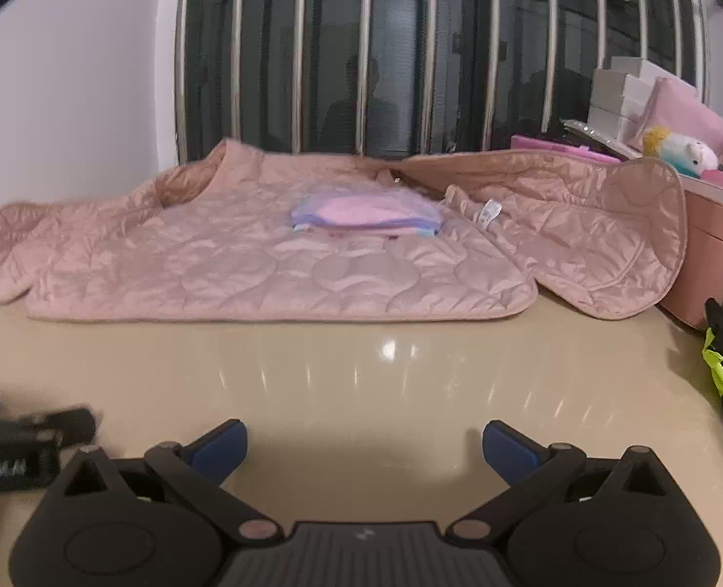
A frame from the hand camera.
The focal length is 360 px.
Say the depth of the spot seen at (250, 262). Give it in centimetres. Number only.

32

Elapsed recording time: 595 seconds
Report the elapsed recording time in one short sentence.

The elapsed recording time is 595 seconds.

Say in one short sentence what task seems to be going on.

A gripper seems to be set up to handle or fold the cloth items on the table.

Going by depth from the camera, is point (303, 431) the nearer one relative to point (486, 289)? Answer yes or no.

yes

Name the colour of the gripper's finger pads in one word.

Blue

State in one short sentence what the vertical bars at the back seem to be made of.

The bars seem to be made of shiny metal.

